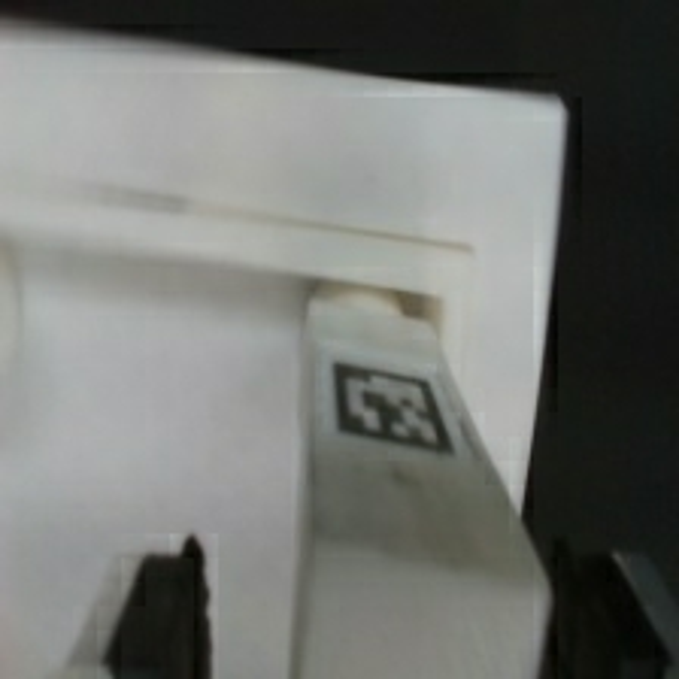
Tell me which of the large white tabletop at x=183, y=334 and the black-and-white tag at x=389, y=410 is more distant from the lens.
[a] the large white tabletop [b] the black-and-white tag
a
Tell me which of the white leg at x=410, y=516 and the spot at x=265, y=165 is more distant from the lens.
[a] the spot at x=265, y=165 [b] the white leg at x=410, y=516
a
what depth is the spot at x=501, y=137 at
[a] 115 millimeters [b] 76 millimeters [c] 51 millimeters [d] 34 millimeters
a
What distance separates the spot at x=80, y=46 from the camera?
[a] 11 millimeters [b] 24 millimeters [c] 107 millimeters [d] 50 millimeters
c
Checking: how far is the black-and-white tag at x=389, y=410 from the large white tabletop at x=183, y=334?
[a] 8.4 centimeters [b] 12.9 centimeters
a
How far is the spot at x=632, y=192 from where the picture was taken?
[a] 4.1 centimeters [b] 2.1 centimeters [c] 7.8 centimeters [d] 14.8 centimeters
d
